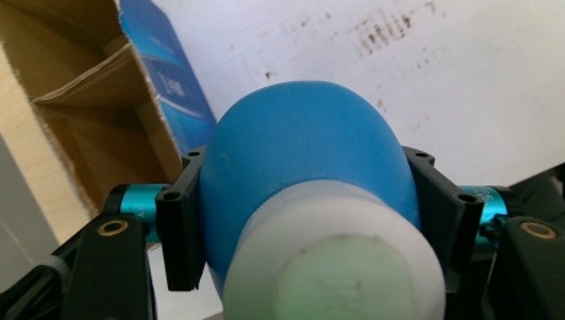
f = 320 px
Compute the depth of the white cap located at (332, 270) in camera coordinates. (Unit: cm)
It's roughly 5 cm from the lens.

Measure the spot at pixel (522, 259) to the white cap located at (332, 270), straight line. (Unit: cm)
approx 4 cm

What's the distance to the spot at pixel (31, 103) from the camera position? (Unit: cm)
I'd say 25 cm.

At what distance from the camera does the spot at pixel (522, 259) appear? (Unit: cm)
I'd say 6 cm.

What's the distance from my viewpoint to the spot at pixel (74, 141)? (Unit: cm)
Somewhere near 28 cm.

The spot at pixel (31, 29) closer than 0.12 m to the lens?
Nope.

